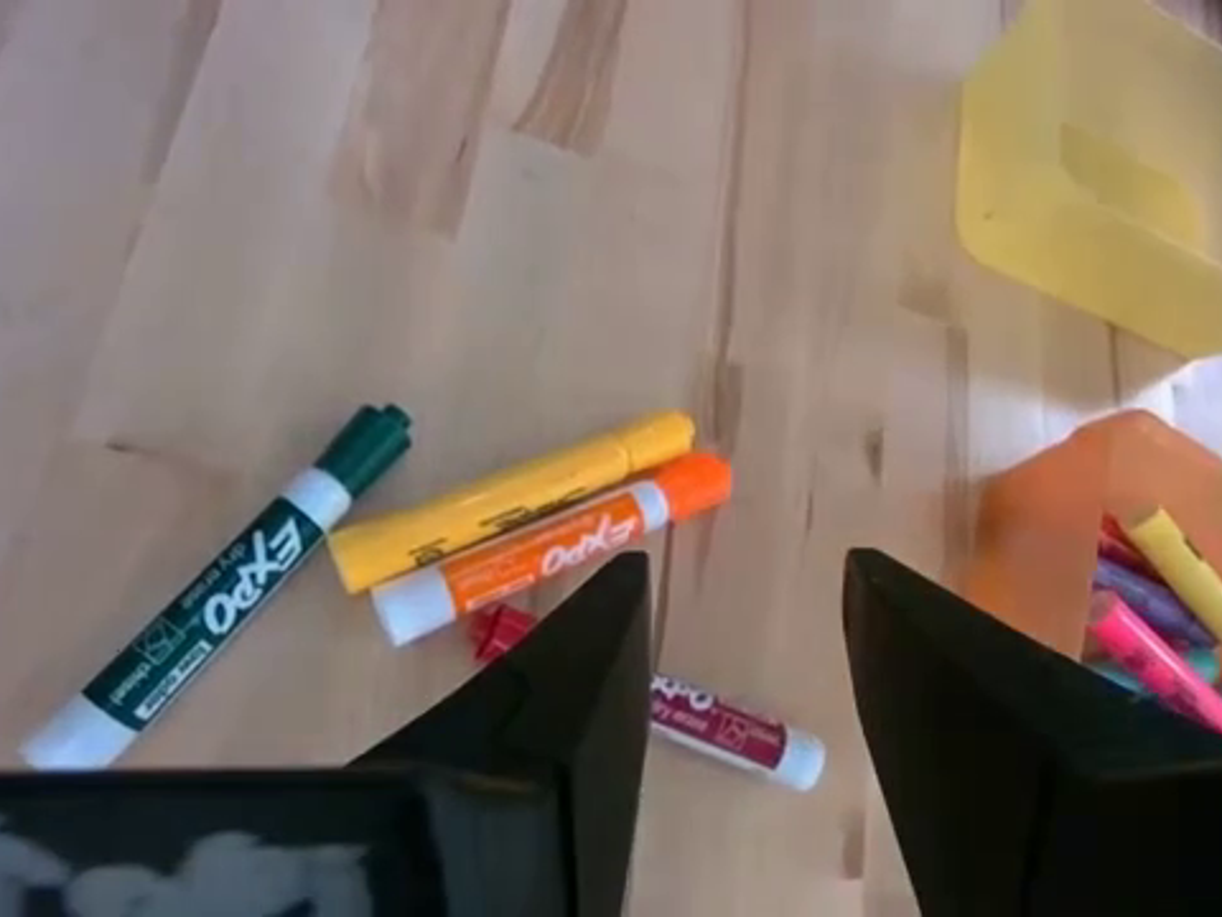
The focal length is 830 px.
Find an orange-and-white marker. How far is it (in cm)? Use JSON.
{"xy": [462, 584], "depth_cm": 23.4}
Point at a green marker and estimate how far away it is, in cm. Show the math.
Pixel: (126, 696)
Edge pixels: (202, 574), (247, 619)
Size in pixels = sqrt((247 - 202)**2 + (619 - 574)**2) = 64 px
Real size ~ 1.6 cm
Distance = focal length * real size / size in pixels = 830 * 1.6 / 64 = 20.8 cm
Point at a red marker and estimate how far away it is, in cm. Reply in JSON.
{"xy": [737, 737], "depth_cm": 25.9}
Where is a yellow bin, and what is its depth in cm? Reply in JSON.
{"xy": [1151, 166], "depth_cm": 45.0}
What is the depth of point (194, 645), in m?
0.204
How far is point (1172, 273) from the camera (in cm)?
35.3
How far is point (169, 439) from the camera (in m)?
0.228
